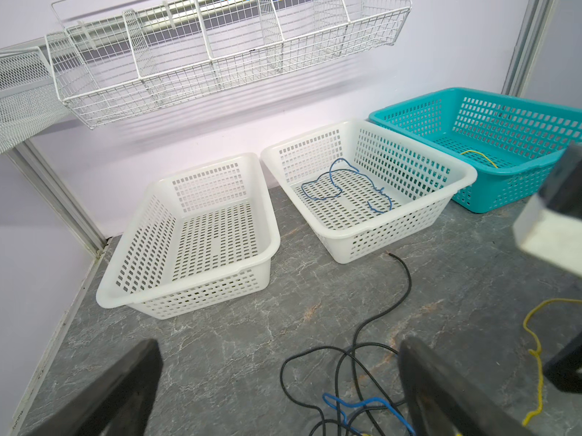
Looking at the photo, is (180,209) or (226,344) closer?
(226,344)

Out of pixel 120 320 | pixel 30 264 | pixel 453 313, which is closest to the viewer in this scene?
pixel 453 313

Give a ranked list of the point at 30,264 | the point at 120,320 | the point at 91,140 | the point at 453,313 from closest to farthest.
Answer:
the point at 453,313 → the point at 120,320 → the point at 30,264 → the point at 91,140

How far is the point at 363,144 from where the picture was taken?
0.605 meters

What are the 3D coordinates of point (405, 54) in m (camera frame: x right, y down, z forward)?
(0.275, -0.371, 0.613)

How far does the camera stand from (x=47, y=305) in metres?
0.461

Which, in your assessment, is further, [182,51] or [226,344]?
[182,51]

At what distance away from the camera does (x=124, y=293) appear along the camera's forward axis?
0.355m

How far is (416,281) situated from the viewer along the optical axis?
0.383 meters

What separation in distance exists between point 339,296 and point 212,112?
1.514 ft

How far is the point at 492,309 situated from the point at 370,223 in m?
0.185

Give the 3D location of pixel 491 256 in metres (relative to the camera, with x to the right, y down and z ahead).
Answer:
(0.302, 0.055, 0.395)

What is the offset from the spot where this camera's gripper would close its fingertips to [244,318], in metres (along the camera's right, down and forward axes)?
(-0.065, 0.097, 0.286)

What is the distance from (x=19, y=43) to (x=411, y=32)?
784 mm

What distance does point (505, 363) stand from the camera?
0.957 ft

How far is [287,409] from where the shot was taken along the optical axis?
0.286 m

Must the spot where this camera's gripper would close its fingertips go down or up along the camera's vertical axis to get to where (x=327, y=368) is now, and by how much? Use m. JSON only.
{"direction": "down", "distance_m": 0.126}

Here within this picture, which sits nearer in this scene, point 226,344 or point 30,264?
point 226,344

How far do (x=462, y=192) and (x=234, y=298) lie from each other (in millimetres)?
437

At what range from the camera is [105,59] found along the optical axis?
1.453 ft

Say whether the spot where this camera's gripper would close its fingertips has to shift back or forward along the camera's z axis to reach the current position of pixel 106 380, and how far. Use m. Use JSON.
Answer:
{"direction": "back", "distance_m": 0.027}

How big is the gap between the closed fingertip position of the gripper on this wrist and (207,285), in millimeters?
276

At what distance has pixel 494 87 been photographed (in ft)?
2.383

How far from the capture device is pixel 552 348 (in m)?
0.297

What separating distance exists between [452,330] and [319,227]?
0.667 ft

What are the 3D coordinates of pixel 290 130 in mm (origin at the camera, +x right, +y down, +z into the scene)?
(-2, -209, 626)

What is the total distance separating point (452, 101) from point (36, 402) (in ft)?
3.288
